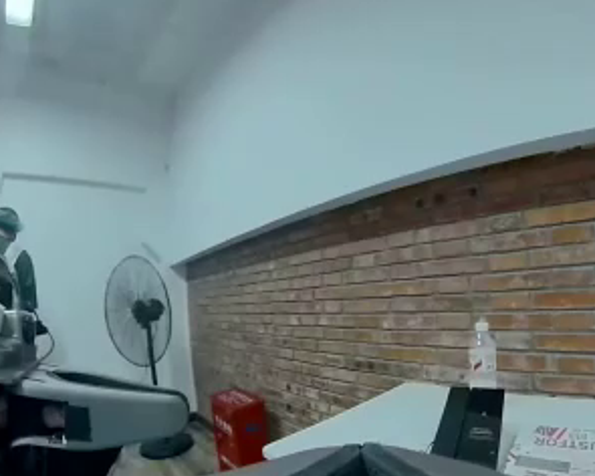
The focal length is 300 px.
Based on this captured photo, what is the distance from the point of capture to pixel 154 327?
2189 millimetres

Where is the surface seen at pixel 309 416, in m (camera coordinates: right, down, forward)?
(0.033, 0.865, 1.332)

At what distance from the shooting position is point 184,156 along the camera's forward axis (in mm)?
2641

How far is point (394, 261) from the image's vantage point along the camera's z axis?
105.9 cm

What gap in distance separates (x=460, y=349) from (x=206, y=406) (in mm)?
2295

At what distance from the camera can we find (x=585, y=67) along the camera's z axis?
0.51 meters

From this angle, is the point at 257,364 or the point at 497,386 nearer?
the point at 497,386

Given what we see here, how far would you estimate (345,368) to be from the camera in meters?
1.18

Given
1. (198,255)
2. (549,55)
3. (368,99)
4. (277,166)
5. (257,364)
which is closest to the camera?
(549,55)

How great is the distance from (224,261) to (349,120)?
137.7cm

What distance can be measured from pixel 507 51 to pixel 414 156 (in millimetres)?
406

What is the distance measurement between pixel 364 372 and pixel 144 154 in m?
2.81

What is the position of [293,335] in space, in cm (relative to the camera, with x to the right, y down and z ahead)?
(-3.0, 48.3, 147.6)

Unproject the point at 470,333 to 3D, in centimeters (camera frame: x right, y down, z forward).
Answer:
(52.2, 28.2, 79.2)

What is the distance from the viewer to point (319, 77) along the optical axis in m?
1.30

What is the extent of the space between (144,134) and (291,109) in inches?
83.22

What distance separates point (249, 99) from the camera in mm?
1802

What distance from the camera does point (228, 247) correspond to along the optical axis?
83.29 inches

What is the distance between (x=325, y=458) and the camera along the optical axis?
0.09 metres

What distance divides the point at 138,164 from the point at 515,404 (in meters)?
3.24

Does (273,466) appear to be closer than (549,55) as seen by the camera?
Yes

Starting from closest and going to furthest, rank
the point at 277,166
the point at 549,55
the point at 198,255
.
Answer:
the point at 549,55, the point at 277,166, the point at 198,255

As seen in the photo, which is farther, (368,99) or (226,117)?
(226,117)
